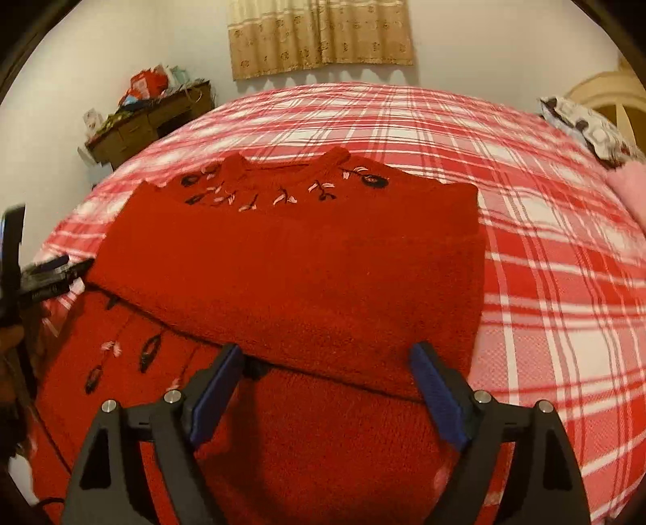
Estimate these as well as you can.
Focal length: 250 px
> is the fuzzy red knitted sweater near (307, 275) nearer to camera compared to the surface at (418, 114)
Yep
> Range to the surface at (213, 195)?
0.25m or so.
> Which of these two is further from the camera: the surface at (483, 398), the surface at (512, 143)?
The surface at (512, 143) is more distant.
> Could you check if the surface at (307, 433) is closer to the camera than 0.2m?
Yep
> Distance of the surface at (203, 352) from the lens?
I'd say 0.13m.
> Where along the depth axis is the surface at (309, 380), counting from the camera?
The surface at (309, 380) sits about 0.11m away.
